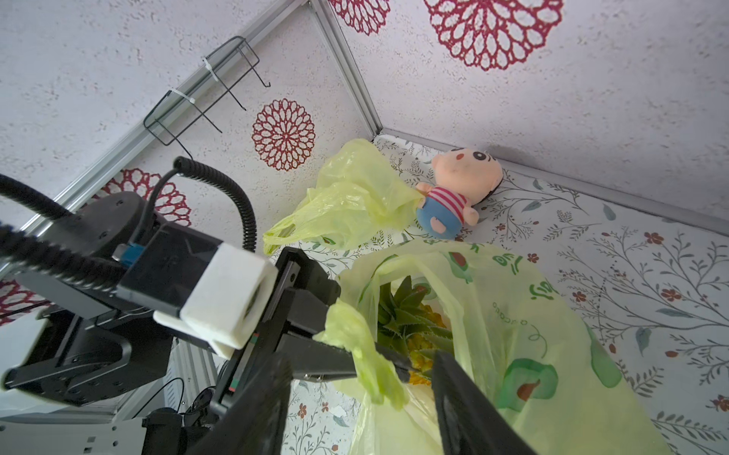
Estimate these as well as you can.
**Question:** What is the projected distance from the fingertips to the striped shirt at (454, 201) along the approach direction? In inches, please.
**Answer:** About 13.9 in.

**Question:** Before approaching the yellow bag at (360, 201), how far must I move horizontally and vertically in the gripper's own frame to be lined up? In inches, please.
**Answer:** To line the gripper up with the yellow bag at (360, 201) in its own frame, it should move 0.2 in to the left and 3.8 in down.

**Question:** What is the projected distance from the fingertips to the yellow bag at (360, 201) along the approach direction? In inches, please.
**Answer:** About 15.4 in.

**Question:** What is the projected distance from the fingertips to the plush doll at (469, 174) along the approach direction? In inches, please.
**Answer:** About 14.5 in.

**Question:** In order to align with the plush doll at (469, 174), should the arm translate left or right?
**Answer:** Looks like right.

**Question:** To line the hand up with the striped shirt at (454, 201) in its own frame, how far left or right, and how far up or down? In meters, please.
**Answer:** To line the gripper up with the striped shirt at (454, 201) in its own frame, it should move 0.159 m to the right and 0.080 m down.

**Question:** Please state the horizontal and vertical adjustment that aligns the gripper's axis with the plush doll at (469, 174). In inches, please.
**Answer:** In the gripper's frame, pointing the fingers straight at the plush doll at (469, 174) calls for a shift of 7.2 in to the right and 1.5 in down.

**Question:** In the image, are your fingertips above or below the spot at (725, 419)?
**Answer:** The fingertips appear above the spot at (725, 419) in the image.

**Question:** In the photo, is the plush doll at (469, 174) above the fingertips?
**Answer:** Yes.

